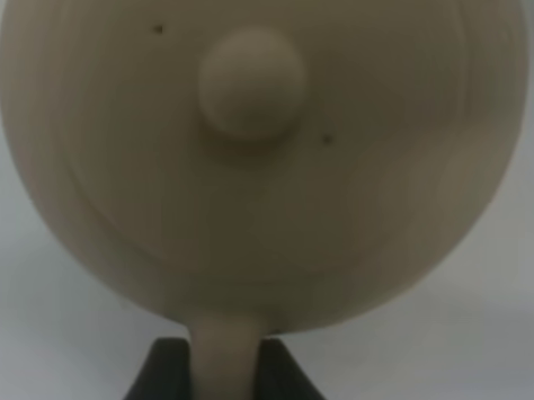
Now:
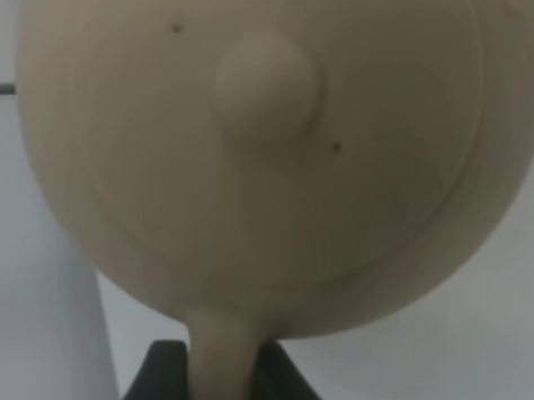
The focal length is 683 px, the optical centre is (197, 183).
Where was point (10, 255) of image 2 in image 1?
out of view
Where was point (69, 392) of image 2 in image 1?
out of view
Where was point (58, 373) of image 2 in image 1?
out of view
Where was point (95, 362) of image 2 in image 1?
out of view
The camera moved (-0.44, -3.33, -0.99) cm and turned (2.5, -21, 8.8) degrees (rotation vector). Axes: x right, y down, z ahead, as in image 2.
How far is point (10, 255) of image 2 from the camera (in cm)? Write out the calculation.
In image 1: out of view, so can't triangulate
Depth by eye ≈ 24.5 cm
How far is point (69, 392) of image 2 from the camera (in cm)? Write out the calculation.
In image 1: out of view, so can't triangulate
Depth by eye ≈ 24.7 cm
